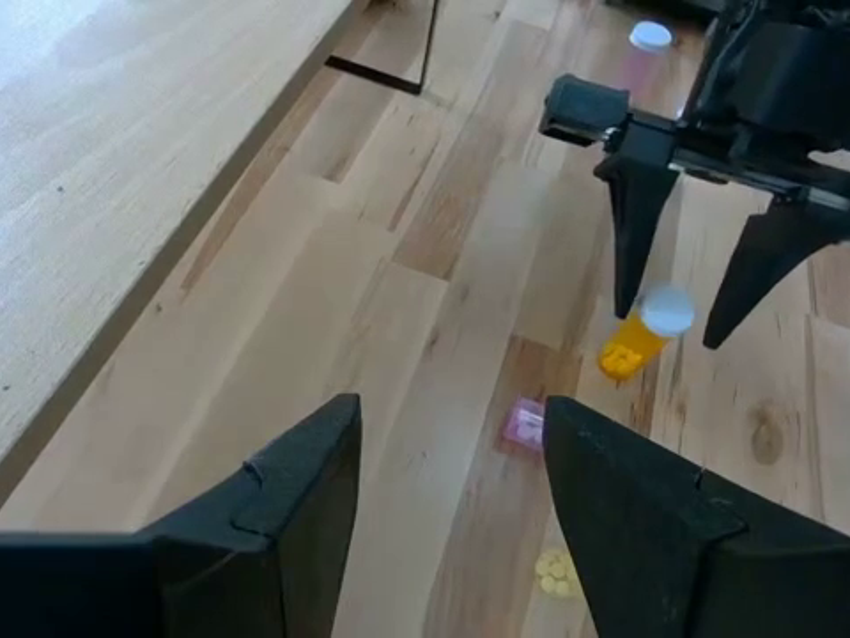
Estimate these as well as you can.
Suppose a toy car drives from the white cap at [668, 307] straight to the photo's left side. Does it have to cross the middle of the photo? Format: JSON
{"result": "yes"}
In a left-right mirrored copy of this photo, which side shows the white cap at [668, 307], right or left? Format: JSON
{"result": "left"}
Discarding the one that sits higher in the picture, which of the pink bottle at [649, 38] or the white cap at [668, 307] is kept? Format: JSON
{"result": "the white cap"}
